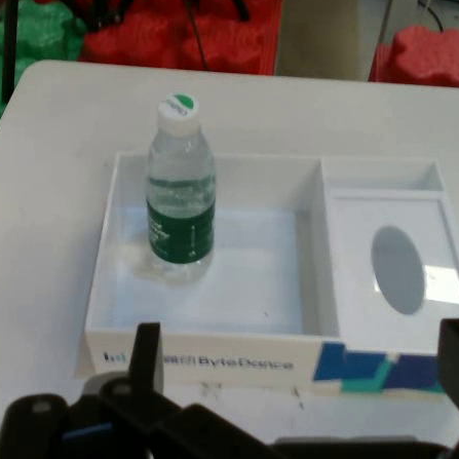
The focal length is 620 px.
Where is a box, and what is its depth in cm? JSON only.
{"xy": [339, 270], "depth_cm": 50.3}
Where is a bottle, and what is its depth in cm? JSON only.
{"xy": [181, 160], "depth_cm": 48.1}
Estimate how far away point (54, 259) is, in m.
0.616
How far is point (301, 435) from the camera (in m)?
0.510
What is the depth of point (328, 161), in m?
0.585
